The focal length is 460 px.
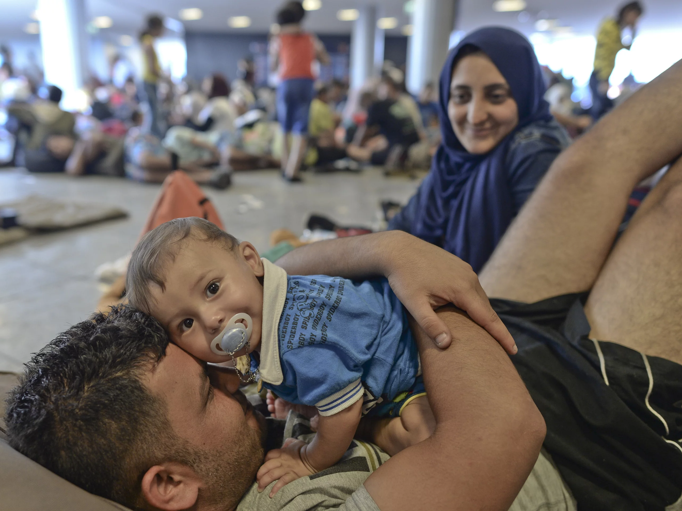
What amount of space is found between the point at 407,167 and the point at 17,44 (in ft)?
94.2

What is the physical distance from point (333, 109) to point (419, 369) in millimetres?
11062

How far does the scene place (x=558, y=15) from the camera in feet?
53.0

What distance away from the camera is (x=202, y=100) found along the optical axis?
1080 cm

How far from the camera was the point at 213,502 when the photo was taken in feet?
3.11

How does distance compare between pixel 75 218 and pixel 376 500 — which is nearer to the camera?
pixel 376 500

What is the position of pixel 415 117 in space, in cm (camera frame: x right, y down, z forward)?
(133, -248, 832)

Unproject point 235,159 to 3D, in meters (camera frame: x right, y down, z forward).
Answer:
(-1.70, -1.56, 7.46)

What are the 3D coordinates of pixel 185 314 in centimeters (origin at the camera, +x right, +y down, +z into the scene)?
(-32, 12, 96)

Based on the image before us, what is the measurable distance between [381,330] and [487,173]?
1.22m

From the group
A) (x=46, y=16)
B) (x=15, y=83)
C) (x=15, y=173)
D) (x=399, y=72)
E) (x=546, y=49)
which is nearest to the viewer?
(x=15, y=173)

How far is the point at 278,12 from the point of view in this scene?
6.24 metres

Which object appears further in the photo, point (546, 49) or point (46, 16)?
point (546, 49)

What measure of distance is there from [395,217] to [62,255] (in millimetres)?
2596

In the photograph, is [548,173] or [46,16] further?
[46,16]

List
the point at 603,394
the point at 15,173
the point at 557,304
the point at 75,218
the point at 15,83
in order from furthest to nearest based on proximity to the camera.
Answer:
the point at 15,83 > the point at 15,173 > the point at 75,218 > the point at 557,304 > the point at 603,394

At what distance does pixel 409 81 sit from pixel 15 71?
15530mm

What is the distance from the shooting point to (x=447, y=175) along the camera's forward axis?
2311 mm

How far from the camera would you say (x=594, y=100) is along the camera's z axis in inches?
266

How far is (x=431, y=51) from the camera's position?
1039 centimetres

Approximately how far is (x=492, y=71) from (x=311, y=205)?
3354 millimetres

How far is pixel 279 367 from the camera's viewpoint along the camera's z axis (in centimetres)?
100

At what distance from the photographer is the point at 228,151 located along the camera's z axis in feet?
24.2
